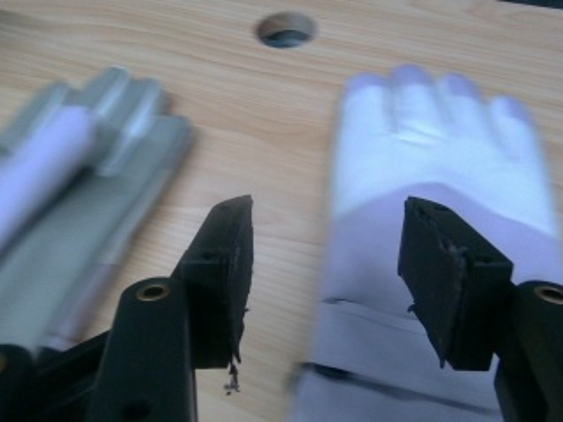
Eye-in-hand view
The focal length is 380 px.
The point at (208, 95) is further than the point at (0, 199) by how much? Round it. Reply in plain English.
Depth-wise, the point at (208, 95) exceeds the point at (0, 199) by 0.09 meters.

The point at (280, 356) is further than the point at (419, 232) by how much? Round it. Reply in plain English.
Depth-wise, the point at (280, 356) exceeds the point at (419, 232) by 0.09 meters.

The point at (152, 44) is further than the point at (361, 394) by how much? Round it. Reply in plain English.
Depth-wise, the point at (152, 44) exceeds the point at (361, 394) by 0.17 meters.

What's the camera's distance to the point at (518, 241)? Round it. Reply in plain English.
In this image, the depth of the point at (518, 241) is roughly 0.16 meters.

